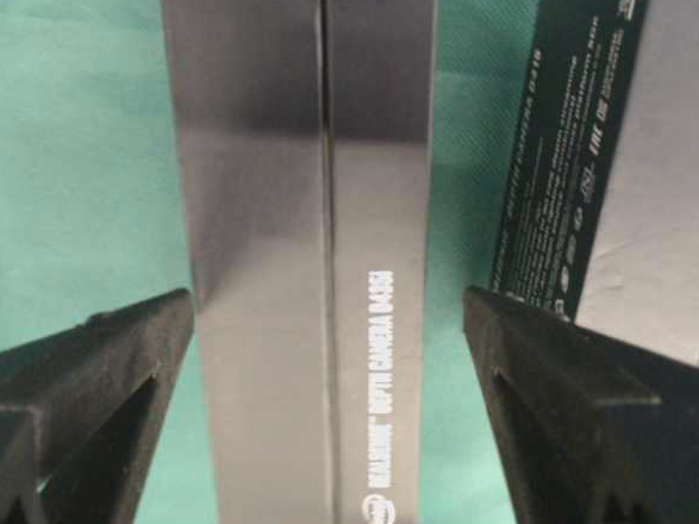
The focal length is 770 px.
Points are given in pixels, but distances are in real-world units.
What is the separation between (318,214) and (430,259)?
0.356ft

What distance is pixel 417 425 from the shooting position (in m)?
0.19

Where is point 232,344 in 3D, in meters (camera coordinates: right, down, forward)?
(-0.027, 0.019, 0.175)

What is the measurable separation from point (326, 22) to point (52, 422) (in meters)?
0.09

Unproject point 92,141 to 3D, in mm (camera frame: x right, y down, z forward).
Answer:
(-83, -39, 250)

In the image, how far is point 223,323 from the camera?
17.3 cm

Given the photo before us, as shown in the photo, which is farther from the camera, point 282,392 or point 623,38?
point 282,392

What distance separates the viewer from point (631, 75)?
151 mm

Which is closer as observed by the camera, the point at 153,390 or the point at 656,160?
the point at 153,390

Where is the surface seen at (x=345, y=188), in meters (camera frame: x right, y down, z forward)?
(-0.001, -0.015, 0.161)

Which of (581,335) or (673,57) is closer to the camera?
(581,335)

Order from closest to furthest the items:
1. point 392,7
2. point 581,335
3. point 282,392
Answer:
point 581,335, point 392,7, point 282,392

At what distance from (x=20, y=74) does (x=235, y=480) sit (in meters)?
0.14

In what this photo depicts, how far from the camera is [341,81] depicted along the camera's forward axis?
151 millimetres

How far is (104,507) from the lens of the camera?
11.7 centimetres

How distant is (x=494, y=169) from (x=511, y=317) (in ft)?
0.42

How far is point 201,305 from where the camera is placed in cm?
17.1

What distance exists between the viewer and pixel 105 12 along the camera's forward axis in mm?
233

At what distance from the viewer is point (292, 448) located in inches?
7.39

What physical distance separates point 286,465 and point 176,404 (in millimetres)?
114

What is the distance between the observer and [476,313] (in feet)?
0.50

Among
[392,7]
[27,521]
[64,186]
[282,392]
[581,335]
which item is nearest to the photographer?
[27,521]

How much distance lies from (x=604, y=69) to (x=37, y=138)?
0.581 feet
